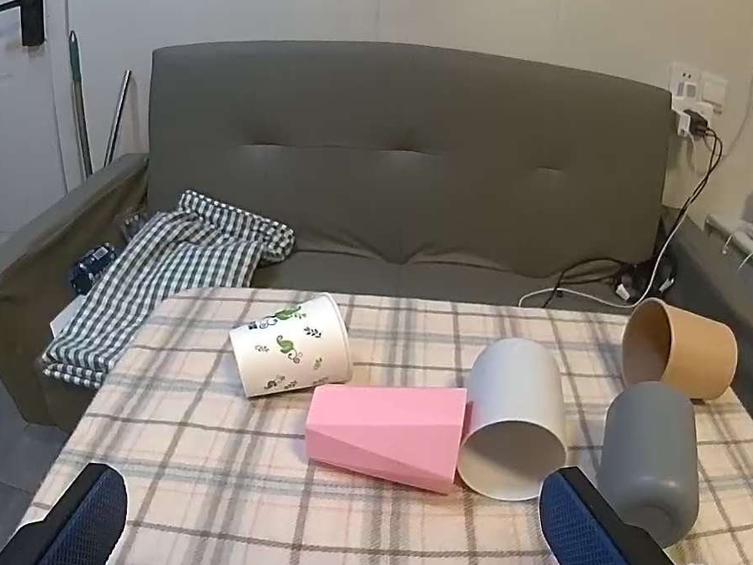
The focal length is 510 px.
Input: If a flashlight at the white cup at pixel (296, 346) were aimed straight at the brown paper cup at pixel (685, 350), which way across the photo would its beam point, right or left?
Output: right
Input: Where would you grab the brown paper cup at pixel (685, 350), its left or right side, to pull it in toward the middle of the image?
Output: left
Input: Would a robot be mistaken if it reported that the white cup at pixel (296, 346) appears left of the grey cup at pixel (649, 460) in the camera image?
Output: no
